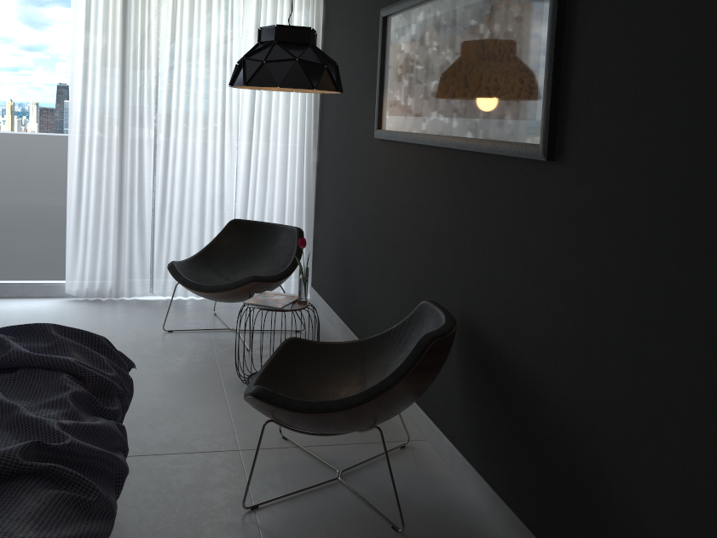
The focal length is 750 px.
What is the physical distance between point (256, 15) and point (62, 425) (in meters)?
4.09

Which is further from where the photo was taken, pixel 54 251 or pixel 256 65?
pixel 54 251

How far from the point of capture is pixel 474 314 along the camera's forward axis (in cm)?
304

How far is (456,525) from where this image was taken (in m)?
2.84

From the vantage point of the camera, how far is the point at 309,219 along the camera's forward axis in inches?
233

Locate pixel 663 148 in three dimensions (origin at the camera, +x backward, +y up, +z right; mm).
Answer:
(-1916, 306, 777)

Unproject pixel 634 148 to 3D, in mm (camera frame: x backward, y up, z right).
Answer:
(-2027, 324, 745)

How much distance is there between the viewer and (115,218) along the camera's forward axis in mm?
5549

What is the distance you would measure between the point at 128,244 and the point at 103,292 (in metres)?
0.40

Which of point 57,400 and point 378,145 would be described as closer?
point 57,400

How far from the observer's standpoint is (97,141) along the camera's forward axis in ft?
17.7

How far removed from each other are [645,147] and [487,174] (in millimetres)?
962

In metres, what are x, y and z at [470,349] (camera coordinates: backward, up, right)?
(-3.09, -0.32, 0.45)

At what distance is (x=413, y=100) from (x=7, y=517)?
263 centimetres

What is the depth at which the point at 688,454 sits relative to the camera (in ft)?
6.16

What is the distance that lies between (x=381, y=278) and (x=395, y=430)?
920 mm

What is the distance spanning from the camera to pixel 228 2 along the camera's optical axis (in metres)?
5.38

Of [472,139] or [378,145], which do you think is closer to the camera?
[472,139]

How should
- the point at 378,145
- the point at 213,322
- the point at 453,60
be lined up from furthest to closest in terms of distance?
the point at 213,322
the point at 378,145
the point at 453,60

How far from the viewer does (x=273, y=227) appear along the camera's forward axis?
206 inches

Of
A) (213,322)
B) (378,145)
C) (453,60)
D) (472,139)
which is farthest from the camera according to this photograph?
(213,322)

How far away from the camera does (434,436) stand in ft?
11.3

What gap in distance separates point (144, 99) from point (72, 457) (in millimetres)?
3866
